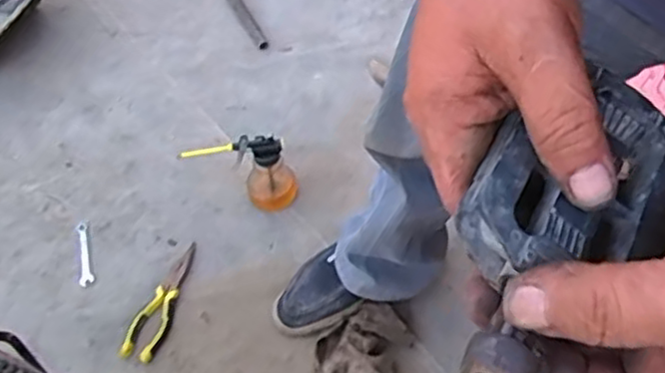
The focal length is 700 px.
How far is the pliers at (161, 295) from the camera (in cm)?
103.7
